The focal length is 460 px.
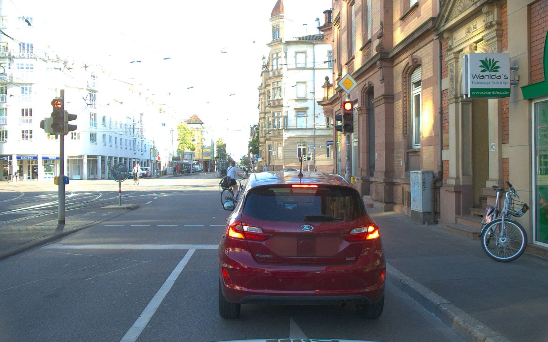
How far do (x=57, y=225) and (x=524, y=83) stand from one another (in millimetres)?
10939

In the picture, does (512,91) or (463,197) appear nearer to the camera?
(512,91)

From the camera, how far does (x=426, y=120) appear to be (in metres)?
12.1

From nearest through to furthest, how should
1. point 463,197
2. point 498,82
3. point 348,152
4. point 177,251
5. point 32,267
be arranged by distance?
point 32,267
point 498,82
point 177,251
point 463,197
point 348,152

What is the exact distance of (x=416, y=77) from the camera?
13.4 m

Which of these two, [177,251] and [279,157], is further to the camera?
[279,157]

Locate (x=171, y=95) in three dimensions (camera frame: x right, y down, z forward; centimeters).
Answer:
(-598, -389, 2572)

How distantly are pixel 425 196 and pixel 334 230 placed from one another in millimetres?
7769

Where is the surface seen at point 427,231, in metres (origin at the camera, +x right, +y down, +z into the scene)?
(3.25, 1.32, 10.07)

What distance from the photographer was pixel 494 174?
8.76 meters

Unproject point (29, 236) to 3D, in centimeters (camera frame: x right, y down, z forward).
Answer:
(-516, 134, 953)

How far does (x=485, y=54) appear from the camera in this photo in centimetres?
916

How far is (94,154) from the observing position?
67.4 meters

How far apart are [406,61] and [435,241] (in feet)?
21.1

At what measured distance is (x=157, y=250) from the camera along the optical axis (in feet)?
27.9

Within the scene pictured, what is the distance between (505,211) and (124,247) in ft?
22.1

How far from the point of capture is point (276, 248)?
422cm

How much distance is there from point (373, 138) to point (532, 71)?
32.6ft

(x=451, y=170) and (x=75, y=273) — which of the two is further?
(x=451, y=170)

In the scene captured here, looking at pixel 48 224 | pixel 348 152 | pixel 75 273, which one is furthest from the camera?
pixel 348 152

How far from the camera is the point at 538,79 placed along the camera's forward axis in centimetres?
734

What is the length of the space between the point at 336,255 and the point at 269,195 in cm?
82

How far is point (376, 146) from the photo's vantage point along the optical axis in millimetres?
15523
